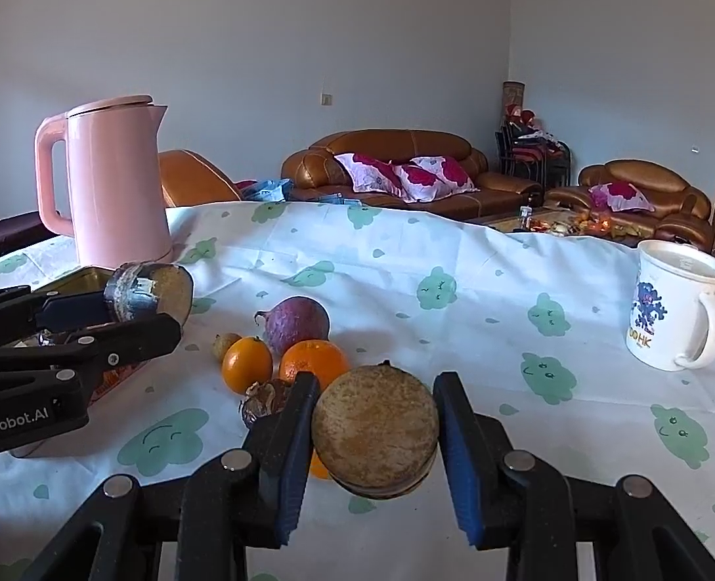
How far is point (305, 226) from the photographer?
1.678ft

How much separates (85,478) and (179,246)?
0.413 meters

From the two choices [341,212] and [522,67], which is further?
[522,67]

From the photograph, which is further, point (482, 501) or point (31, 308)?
point (31, 308)

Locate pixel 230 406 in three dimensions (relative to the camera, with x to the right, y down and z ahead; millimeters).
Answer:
(-86, 78, 257)

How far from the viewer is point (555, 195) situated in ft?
10.240

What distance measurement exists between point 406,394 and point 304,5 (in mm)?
3204

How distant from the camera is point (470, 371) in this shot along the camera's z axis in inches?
11.55

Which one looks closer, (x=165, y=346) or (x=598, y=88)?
(x=165, y=346)

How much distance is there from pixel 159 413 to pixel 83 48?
2583mm

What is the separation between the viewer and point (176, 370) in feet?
0.945

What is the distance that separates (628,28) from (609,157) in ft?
4.777

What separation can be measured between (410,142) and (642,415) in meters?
3.196

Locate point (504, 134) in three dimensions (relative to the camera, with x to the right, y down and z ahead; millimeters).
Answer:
(1535, -1637, 3808)

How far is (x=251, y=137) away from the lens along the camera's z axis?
2602 millimetres

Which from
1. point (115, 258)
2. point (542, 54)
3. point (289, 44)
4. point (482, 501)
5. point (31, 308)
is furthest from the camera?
point (542, 54)

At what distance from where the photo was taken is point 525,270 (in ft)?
1.341

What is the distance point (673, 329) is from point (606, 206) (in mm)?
3141

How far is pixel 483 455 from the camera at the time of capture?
0.076m

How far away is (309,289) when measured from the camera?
427 millimetres

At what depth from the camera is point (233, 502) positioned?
0.066 m

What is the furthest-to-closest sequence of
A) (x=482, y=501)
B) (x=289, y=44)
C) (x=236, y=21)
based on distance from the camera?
(x=289, y=44) → (x=236, y=21) → (x=482, y=501)

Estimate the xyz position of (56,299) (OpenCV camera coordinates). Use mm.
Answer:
(-152, 6, 162)
